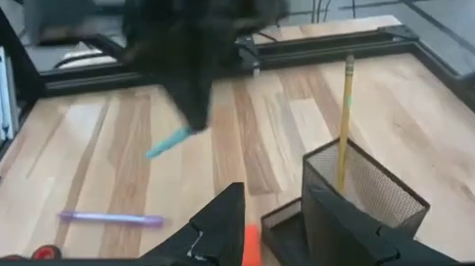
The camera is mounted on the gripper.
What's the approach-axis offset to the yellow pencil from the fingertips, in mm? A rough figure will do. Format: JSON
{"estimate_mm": 177}
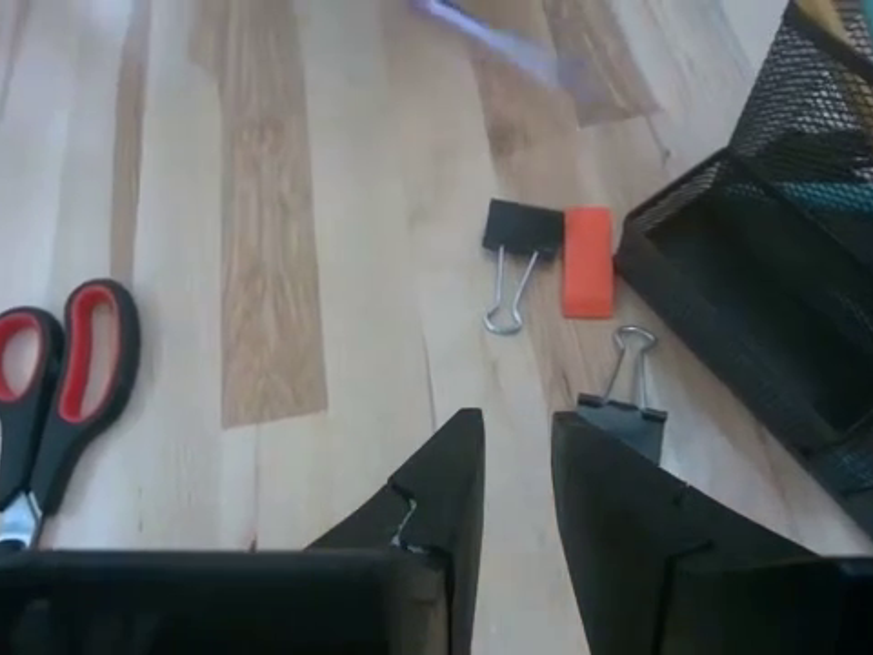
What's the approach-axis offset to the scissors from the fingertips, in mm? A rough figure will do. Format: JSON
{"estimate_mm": 117}
